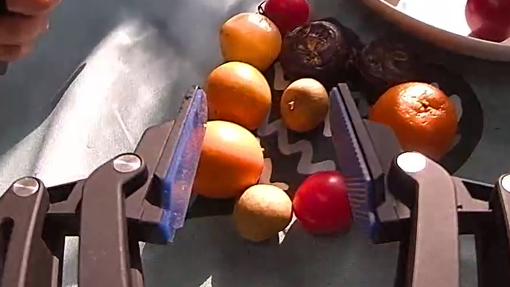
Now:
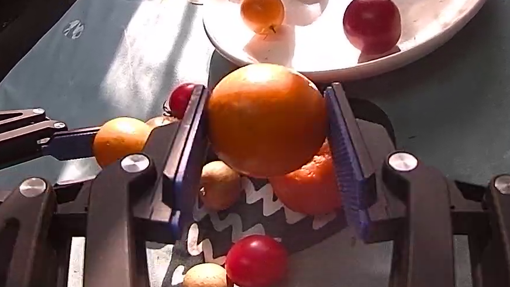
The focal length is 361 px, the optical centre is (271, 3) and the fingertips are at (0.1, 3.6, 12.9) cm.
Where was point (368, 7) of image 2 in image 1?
out of view
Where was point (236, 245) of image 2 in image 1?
[311, 175]
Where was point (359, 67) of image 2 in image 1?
[471, 41]
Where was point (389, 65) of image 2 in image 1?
[494, 53]
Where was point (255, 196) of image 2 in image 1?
[329, 131]
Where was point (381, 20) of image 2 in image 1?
[501, 12]
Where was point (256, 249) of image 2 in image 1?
[333, 186]
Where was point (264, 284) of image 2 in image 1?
[328, 226]
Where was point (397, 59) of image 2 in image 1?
[503, 50]
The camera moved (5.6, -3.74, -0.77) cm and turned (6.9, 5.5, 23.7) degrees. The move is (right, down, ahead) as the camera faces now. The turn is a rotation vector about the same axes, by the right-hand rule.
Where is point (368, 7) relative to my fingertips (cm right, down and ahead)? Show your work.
In image 1: out of view, so can't triangulate
Depth by eye ≈ 22.0 cm
Right of the camera ≈ 6.1 cm
Down from the camera ≈ 0.3 cm
Offset = (right, down, depth) − fingertips = (6.1, 0.3, 22.0) − (0.1, 3.6, 12.9) = (6.0, -3.3, 9.1) cm
Is that point where the fingertips would close? no
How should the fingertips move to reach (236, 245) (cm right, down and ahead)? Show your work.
In image 1: (311, 175)
Lens distortion: too large to triangulate
Depth by eye ≈ 14.7 cm
Right of the camera ≈ -1.7 cm
Down from the camera ≈ 11.8 cm
Offset = (right, down, depth) − fingertips = (-1.7, 11.8, 14.7) − (0.1, 3.6, 12.9) = (-1.8, 8.2, 1.8) cm
Is that point where the fingertips would close? no
